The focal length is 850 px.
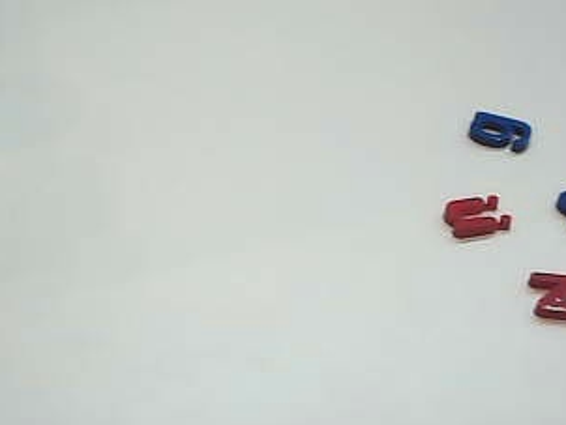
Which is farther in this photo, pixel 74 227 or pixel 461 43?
pixel 461 43

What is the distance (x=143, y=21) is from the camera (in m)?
0.575

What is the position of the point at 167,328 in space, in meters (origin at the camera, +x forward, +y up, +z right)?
(0.386, -0.053, -0.052)

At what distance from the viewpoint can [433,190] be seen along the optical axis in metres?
0.456

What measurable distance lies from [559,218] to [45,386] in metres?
0.261

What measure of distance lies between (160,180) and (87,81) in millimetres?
109

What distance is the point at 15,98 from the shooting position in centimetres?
50.9

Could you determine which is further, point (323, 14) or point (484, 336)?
point (323, 14)

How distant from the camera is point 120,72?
1.741 ft

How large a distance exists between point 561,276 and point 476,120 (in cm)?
11.6

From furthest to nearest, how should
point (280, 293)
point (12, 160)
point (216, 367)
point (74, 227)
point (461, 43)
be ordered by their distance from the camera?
1. point (461, 43)
2. point (12, 160)
3. point (74, 227)
4. point (280, 293)
5. point (216, 367)

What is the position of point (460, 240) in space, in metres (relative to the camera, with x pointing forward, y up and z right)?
(0.430, -0.013, 0.086)

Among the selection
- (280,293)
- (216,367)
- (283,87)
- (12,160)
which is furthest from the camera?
(283,87)

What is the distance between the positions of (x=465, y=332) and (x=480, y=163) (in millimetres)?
117

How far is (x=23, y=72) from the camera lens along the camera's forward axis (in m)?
0.530

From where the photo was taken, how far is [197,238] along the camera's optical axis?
1.400 feet

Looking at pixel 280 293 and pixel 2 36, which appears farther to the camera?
pixel 2 36

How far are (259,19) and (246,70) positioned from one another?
2.40 inches

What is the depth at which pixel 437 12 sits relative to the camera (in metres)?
0.584

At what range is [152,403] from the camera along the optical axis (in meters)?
0.357

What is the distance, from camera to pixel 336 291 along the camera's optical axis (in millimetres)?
405

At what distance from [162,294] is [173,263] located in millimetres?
20

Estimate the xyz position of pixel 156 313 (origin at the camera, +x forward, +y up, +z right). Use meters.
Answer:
(0.391, -0.047, -0.058)
